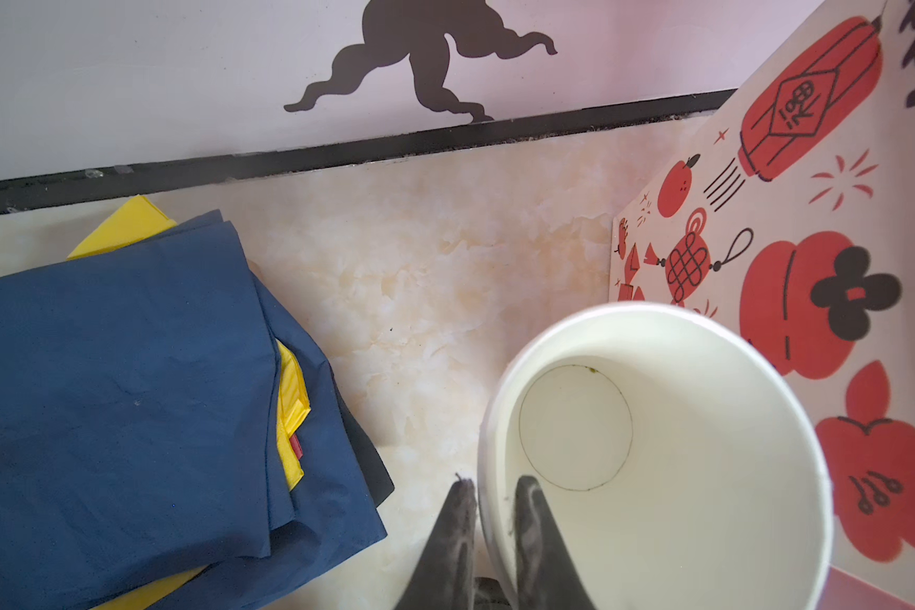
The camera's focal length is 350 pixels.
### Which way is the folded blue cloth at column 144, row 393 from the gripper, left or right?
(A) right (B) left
(B)

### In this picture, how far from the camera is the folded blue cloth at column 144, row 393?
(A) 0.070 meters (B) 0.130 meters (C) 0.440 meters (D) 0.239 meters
(D)

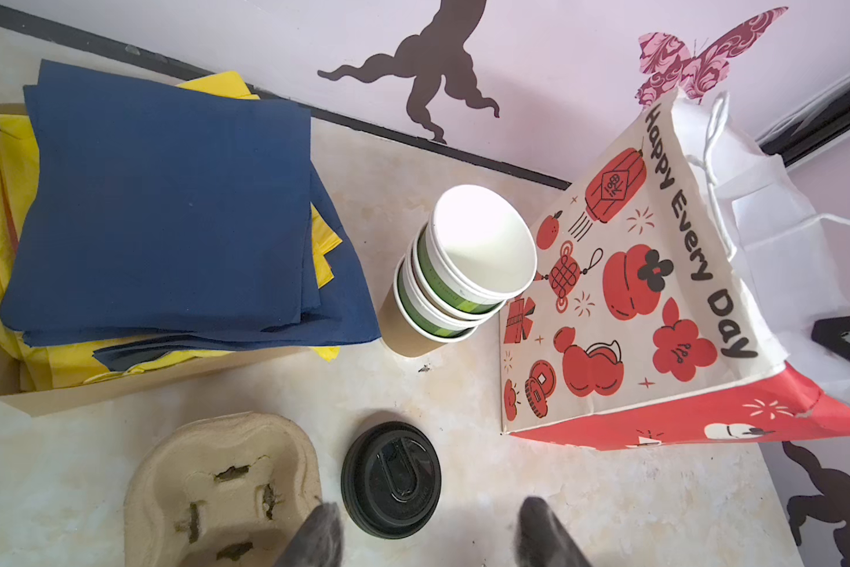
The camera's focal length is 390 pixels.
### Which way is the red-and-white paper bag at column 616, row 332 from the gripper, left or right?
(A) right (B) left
(A)

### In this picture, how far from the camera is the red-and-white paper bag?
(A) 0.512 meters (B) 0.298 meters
(B)

